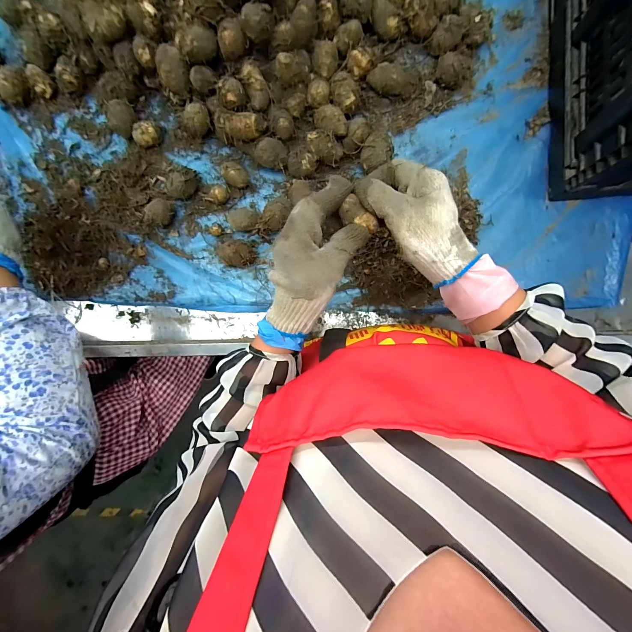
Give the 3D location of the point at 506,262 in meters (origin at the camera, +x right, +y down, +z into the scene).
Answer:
(0.302, -0.085, 0.467)

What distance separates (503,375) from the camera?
0.747ft

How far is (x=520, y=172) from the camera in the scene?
1.469ft

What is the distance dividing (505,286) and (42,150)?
0.714 meters

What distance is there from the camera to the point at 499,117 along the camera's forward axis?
450 millimetres

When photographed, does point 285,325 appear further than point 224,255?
No

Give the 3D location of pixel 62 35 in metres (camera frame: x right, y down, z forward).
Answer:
(-0.373, -0.413, 0.433)

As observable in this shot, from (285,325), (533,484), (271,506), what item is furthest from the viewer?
(285,325)

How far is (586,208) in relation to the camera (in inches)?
17.51

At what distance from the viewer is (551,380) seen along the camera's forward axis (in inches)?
8.39

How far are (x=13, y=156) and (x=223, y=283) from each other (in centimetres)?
41.3

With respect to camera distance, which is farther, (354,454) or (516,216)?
(516,216)

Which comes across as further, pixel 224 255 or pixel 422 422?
pixel 224 255

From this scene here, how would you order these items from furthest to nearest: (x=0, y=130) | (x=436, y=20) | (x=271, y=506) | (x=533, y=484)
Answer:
(x=0, y=130)
(x=436, y=20)
(x=271, y=506)
(x=533, y=484)

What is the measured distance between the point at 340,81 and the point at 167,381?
564 mm

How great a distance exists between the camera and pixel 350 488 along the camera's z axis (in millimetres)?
175

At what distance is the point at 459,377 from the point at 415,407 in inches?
2.24

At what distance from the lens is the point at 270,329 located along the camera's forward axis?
30.6 cm

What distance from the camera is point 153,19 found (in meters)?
0.392

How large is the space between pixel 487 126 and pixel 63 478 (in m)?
0.716

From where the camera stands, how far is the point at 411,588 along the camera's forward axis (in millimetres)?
138

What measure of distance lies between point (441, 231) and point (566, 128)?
0.328m

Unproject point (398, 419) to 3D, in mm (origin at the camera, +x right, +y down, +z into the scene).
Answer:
(52, 65, 185)
